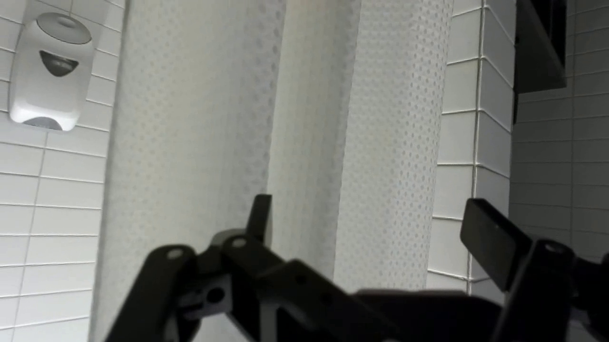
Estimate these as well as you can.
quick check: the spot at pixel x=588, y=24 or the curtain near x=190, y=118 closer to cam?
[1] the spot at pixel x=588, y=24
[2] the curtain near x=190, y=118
2
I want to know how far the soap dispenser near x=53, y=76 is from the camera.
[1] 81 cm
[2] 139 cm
1
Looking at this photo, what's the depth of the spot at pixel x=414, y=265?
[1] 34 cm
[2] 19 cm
1
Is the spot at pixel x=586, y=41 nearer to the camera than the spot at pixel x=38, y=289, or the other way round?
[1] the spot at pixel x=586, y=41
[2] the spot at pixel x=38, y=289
2
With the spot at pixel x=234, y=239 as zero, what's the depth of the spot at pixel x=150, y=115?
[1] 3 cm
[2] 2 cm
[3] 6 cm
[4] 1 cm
3
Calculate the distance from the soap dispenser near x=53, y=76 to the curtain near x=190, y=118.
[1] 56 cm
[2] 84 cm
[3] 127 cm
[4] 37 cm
2
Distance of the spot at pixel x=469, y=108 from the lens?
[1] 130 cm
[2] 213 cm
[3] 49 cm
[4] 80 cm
3
